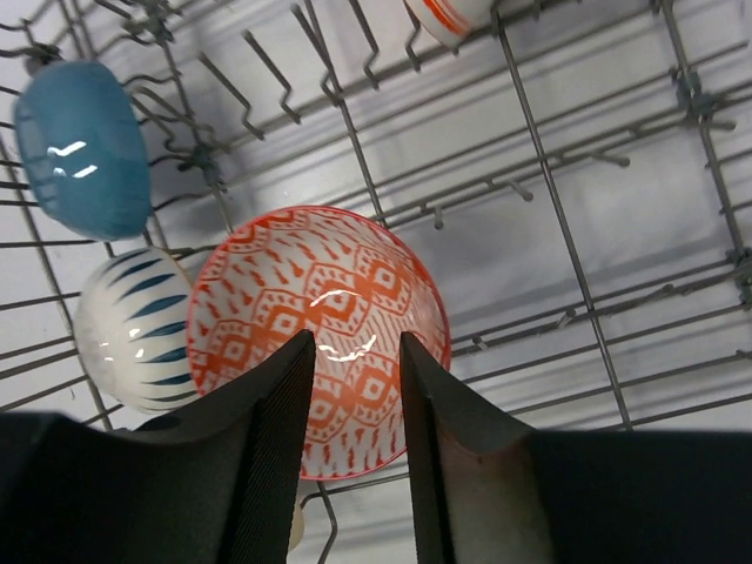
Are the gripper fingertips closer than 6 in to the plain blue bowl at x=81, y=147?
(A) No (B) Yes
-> A
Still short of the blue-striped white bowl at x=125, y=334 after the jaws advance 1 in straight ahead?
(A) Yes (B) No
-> A
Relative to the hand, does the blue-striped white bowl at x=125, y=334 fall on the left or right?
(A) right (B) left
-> B
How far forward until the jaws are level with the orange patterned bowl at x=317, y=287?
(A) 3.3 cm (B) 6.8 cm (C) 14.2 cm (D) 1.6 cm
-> B
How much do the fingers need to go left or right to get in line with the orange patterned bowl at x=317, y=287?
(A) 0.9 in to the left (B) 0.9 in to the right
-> A
